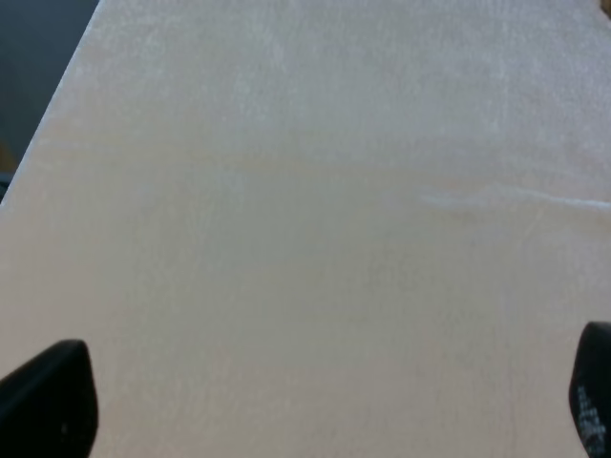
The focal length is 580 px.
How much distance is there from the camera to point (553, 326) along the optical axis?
0.348 metres

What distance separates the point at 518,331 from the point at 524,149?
0.153 meters

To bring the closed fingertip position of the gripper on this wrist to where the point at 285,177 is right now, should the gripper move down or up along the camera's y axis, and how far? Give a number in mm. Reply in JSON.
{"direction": "up", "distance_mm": 70}

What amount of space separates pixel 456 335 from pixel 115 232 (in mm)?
232

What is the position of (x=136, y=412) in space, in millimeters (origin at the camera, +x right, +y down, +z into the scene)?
(-32, 33, 107)

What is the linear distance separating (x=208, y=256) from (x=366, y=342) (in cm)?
11.7

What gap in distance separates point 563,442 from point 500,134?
0.375m

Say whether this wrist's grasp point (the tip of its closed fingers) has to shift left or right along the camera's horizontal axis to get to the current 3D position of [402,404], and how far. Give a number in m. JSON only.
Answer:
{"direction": "right", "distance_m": 0.047}

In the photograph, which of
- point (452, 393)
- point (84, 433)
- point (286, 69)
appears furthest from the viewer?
point (286, 69)

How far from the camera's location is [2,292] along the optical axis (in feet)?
1.191

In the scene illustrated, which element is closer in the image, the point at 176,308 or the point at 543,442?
the point at 543,442

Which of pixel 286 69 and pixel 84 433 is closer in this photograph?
pixel 84 433

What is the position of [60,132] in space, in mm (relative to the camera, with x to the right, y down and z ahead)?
(-191, -77, 446)

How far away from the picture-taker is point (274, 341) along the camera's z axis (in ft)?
1.128

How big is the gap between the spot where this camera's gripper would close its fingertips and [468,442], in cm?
21.7

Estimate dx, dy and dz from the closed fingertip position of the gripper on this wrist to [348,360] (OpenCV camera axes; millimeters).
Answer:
(19, 44, 213)

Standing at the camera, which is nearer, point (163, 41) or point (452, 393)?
point (452, 393)

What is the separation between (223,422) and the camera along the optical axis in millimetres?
315

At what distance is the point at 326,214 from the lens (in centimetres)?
40.0

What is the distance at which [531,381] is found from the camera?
11.1cm

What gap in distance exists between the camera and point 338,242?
15.19 inches

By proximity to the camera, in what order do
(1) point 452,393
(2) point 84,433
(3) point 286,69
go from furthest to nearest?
(3) point 286,69 > (1) point 452,393 > (2) point 84,433

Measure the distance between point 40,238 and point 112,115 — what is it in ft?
0.393

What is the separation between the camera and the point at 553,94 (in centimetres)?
46.9

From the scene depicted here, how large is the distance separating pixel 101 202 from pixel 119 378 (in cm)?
32.8

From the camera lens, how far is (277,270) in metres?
0.373

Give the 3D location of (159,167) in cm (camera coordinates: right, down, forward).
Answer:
(-11.1, -4.8, 42.6)
